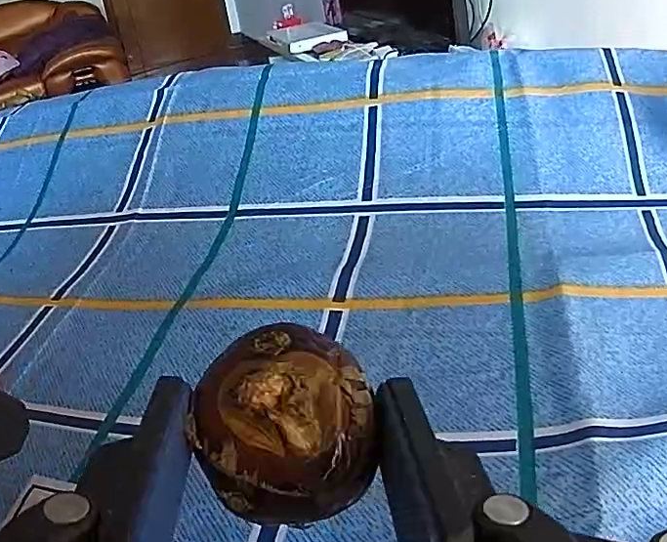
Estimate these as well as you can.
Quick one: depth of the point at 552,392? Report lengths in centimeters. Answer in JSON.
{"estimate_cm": 20.1}
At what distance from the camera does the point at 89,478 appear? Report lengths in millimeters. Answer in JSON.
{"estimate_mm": 86}
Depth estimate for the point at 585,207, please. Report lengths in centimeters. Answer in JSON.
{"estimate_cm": 30.1}
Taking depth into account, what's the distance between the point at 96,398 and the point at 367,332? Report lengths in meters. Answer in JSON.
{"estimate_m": 0.117}
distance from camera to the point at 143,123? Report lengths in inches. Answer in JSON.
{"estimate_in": 15.6}
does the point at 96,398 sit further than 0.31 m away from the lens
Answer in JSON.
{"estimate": false}
